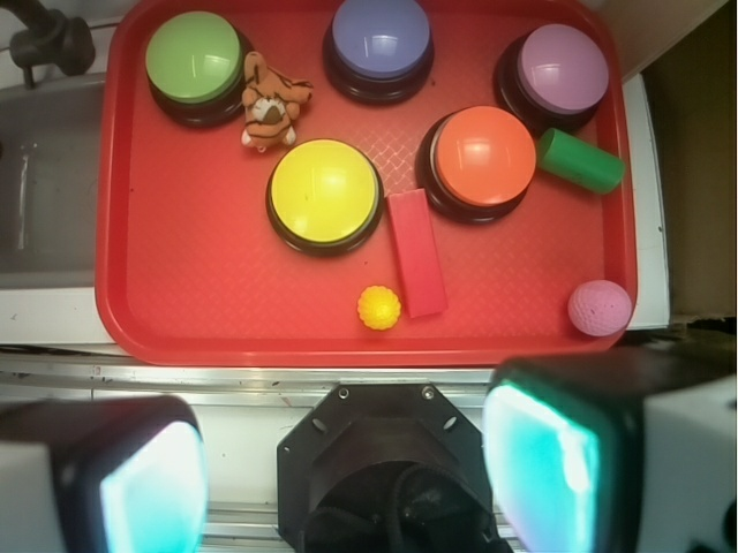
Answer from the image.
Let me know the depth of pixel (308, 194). 252 mm
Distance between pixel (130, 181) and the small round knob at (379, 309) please 213 mm
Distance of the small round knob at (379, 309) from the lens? 266 mm
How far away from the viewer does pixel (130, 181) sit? 284 mm
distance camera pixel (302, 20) 294 mm
